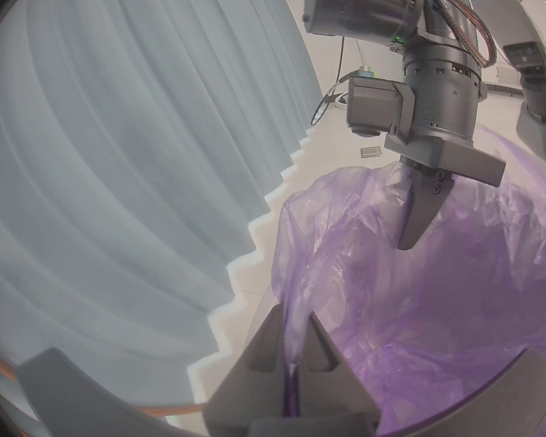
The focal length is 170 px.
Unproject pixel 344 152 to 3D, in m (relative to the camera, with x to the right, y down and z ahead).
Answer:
(0.407, -0.379, 0.901)

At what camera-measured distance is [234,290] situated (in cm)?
59.8

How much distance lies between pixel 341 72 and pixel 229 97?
5.487 feet

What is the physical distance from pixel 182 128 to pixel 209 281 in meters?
0.454

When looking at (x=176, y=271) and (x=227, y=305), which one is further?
(x=227, y=305)

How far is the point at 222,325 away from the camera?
0.524 meters

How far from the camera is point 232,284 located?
617mm

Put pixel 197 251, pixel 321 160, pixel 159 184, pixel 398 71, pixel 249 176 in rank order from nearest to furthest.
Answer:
pixel 159 184 → pixel 197 251 → pixel 249 176 → pixel 321 160 → pixel 398 71

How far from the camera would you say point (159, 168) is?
1.259ft

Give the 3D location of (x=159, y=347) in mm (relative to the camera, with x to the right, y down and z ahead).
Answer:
(-285, 315, 321)

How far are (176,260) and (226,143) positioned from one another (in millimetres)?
403

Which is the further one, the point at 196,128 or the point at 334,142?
the point at 334,142

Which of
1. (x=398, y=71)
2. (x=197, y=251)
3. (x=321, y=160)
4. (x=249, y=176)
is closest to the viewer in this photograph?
(x=197, y=251)

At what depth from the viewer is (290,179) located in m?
0.923

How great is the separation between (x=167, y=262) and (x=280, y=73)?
1.148m

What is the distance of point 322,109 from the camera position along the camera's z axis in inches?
64.40

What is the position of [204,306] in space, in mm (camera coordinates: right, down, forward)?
(-223, 281, 500)

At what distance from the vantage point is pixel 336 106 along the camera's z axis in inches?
62.48

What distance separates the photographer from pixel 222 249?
60.3 cm

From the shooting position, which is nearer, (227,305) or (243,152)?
(227,305)

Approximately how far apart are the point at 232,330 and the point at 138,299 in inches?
12.11

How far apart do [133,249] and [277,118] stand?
2.942 feet

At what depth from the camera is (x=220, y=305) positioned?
20.54 inches
